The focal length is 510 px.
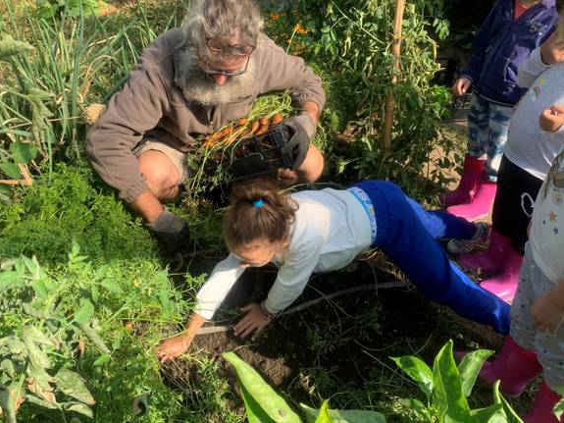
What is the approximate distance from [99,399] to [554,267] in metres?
1.40

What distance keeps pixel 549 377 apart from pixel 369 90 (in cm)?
164

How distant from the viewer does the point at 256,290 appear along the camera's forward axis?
2.40 metres

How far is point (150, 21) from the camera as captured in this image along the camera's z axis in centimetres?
358

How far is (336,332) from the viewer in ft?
7.37

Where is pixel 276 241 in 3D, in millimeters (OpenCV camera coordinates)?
(-21, 107, 1790)

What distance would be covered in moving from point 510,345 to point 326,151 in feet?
5.13

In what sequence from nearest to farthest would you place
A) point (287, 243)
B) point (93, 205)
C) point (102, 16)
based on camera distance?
point (287, 243) → point (93, 205) → point (102, 16)

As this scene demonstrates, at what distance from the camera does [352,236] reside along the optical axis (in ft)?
6.64

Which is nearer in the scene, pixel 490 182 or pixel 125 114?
pixel 125 114

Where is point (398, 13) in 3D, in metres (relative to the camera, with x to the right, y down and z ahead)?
(0.55, -0.93, 2.37)

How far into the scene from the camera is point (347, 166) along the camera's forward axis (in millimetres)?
3092

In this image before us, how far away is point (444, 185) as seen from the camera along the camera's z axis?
124 inches

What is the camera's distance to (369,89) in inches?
107

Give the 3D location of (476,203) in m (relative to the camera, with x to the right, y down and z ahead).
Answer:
(1.11, -0.05, 2.89)

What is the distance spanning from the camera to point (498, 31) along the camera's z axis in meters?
2.53

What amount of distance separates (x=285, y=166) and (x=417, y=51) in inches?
36.0

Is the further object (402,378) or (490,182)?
(490,182)

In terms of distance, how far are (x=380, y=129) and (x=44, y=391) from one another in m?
2.24

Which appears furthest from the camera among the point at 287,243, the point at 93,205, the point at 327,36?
the point at 327,36

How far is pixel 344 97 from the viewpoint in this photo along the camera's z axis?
2.95 meters

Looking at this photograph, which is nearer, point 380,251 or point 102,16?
point 380,251

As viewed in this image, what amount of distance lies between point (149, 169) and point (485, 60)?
1794mm
